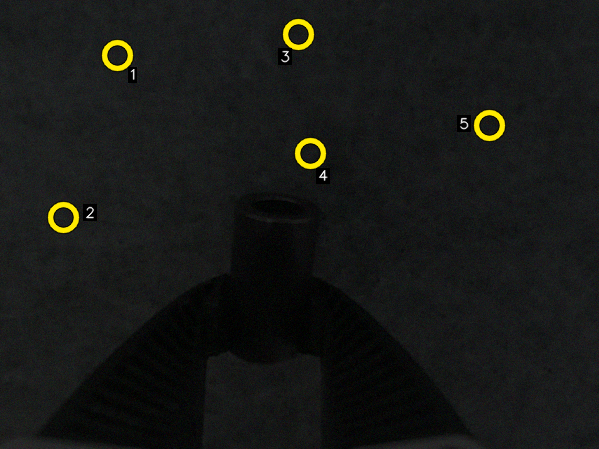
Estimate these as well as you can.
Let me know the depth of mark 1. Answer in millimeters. The photo places mark 1 at a depth of 131 mm.
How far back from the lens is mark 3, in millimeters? Seen from the camera, mark 3 lies at a depth of 132 mm.
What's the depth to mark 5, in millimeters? Seen from the camera, mark 5 lies at a depth of 138 mm.
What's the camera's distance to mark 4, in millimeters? Looking through the camera, mark 4 is about 137 mm away.
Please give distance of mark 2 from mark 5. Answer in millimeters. Mark 2 and mark 5 are 118 mm apart.
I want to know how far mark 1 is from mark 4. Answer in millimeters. The 3D distance between mark 1 and mark 4 comes to 56 mm.
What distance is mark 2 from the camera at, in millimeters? The z-distance from the camera to mark 2 is 137 mm.
